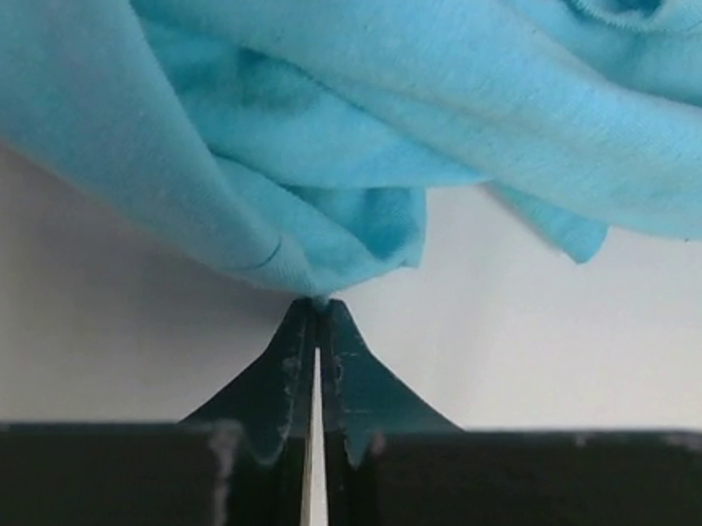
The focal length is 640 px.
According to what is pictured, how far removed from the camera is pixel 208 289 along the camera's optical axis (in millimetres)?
141

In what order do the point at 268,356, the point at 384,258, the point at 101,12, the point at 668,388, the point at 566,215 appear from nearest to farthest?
the point at 101,12 → the point at 268,356 → the point at 384,258 → the point at 566,215 → the point at 668,388

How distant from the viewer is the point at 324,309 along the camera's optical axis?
0.14m

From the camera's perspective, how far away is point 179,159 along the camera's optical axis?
0.301 ft

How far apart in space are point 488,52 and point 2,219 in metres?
0.10

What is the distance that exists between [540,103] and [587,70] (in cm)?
1.2

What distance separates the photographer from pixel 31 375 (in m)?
0.13

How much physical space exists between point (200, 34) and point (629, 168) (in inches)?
3.21

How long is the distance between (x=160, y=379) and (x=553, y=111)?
95 millimetres

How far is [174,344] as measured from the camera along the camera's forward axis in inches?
5.46

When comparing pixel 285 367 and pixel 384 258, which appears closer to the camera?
pixel 285 367

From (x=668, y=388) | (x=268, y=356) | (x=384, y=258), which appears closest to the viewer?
(x=268, y=356)

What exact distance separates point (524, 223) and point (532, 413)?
53 millimetres

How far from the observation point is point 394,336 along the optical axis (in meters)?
0.16

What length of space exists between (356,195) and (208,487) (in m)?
0.10

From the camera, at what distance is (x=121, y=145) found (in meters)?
0.09

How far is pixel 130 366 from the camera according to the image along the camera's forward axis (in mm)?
136

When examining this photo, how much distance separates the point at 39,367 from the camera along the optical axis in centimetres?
12.9

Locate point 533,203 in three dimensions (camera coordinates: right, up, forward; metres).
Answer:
(0.046, 0.015, 0.163)

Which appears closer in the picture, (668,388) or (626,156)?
(626,156)

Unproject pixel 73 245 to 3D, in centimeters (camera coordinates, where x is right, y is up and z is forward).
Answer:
(-5.8, 0.4, 13.1)

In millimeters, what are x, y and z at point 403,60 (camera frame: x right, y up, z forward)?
(8, 32, 100)

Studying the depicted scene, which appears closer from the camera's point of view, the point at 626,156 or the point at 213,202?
the point at 213,202
